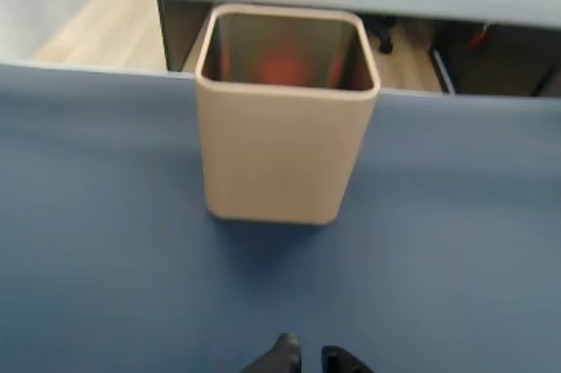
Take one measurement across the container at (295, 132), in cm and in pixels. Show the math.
Actual span ≈ 11.3 cm
Opposite edges: (277, 222), (292, 9)
Apparent span = sqrt((292 - 277)^2 + (222 - 9)^2) = 214 px
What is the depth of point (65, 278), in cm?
20.0
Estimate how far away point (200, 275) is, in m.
0.20
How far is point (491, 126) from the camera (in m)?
0.27
